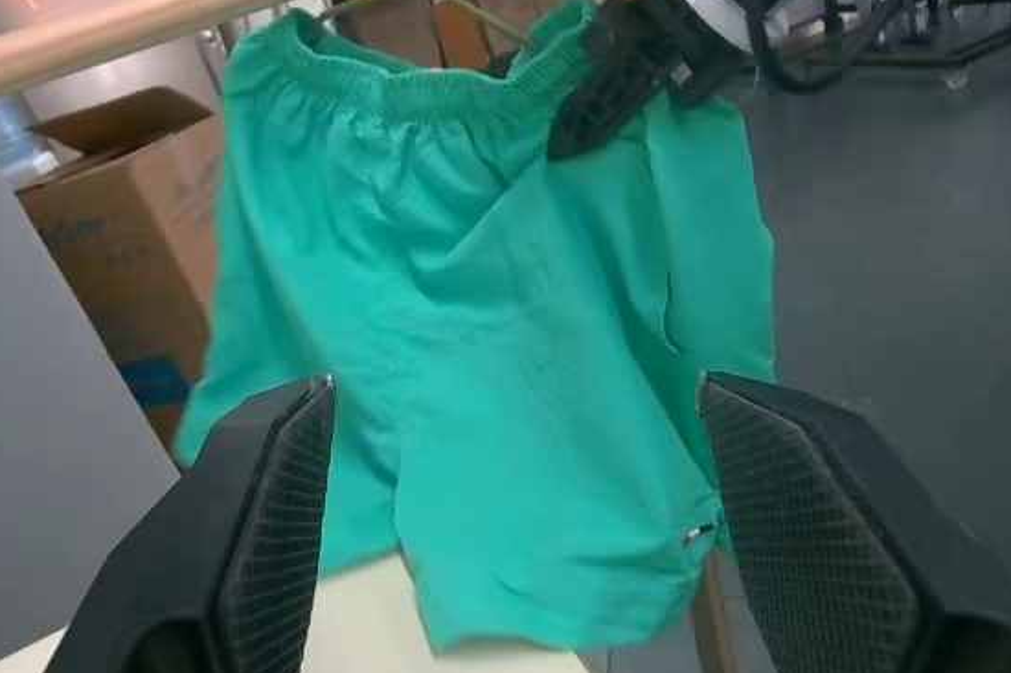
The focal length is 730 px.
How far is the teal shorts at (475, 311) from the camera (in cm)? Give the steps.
True span ≈ 28.8 cm
Endpoints: (475, 72), (475, 640)
Span in pixels = 640 - 72 = 568 px
Distance from the camera = focal length * true span / span in pixels = 730 * 28.8 / 568 = 37.0 cm
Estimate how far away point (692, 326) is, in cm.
35.7
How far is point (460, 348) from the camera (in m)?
0.410
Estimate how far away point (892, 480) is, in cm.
6.9
